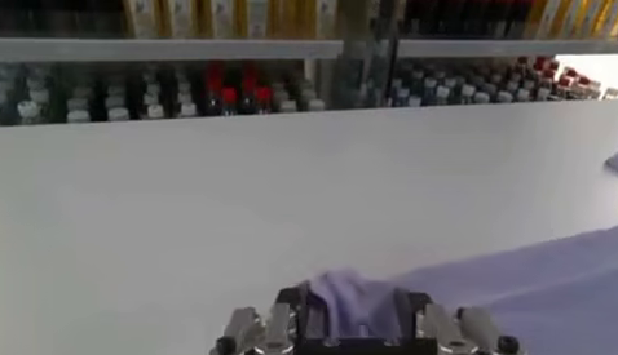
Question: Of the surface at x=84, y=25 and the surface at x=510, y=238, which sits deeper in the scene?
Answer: Looks like the surface at x=84, y=25.

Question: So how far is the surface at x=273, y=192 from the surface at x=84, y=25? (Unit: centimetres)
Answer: My estimate is 67.5cm.

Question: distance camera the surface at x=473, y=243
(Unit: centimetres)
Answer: Close to 28.8cm.

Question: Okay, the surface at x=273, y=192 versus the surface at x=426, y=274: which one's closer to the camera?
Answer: Looks like the surface at x=426, y=274.

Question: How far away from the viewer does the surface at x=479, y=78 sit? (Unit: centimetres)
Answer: 124.3cm or so.

